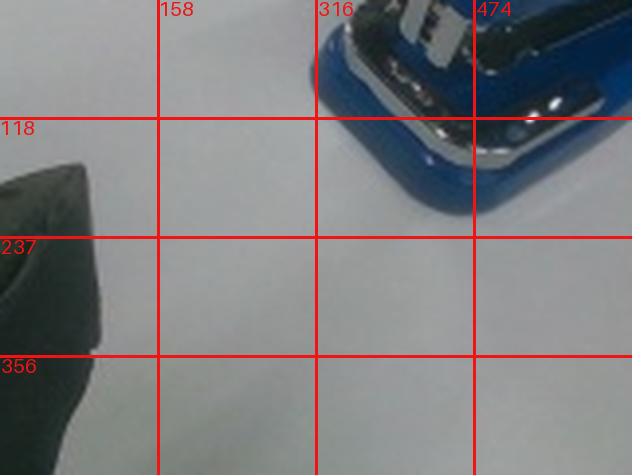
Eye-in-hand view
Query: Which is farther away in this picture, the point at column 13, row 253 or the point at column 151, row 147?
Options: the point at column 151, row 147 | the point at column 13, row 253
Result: the point at column 151, row 147
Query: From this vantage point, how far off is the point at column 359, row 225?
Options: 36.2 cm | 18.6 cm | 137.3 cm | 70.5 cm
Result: 18.6 cm
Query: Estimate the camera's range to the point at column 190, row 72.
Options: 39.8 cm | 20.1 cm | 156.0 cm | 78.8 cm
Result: 20.1 cm
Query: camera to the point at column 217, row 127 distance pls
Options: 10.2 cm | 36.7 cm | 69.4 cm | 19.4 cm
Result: 19.4 cm
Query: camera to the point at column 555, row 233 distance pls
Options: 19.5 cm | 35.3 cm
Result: 19.5 cm
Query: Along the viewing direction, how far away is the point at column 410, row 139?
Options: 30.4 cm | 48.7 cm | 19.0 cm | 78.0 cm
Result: 19.0 cm
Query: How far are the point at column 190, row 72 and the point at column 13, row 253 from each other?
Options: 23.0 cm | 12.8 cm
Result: 12.8 cm
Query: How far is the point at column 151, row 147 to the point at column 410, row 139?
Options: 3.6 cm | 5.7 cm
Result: 5.7 cm
